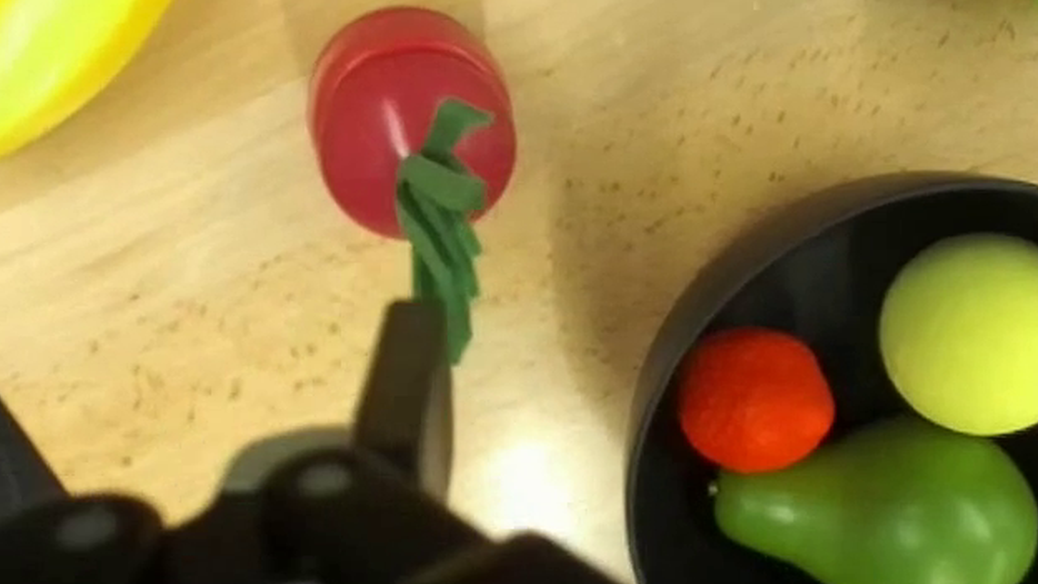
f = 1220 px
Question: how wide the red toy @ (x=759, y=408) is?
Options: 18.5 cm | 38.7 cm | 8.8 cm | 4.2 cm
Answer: 4.2 cm

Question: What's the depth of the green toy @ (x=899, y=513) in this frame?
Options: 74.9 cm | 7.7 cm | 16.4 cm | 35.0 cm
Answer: 35.0 cm

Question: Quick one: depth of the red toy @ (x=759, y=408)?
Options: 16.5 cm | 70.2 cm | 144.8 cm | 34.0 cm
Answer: 34.0 cm

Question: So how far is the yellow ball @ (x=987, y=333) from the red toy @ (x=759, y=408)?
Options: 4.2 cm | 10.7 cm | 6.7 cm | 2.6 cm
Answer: 6.7 cm

